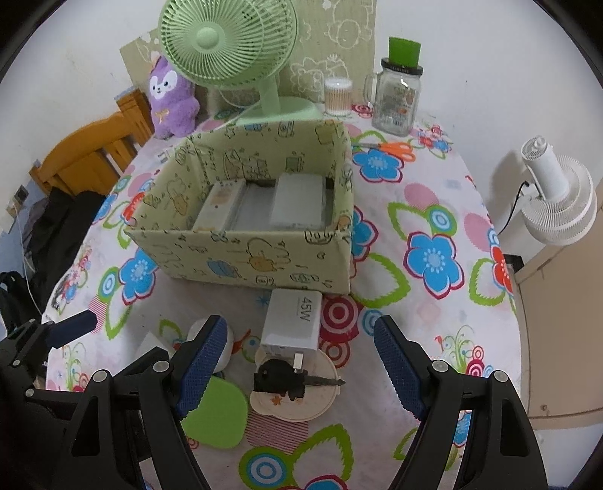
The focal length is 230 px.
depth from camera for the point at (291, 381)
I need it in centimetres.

18.3 centimetres

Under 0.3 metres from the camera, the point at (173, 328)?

yes

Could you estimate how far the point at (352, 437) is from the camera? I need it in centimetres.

16.0 centimetres

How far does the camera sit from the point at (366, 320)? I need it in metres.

0.215 metres

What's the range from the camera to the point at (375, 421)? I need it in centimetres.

16.6 centimetres

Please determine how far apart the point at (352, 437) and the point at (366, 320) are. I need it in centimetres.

11.7 centimetres

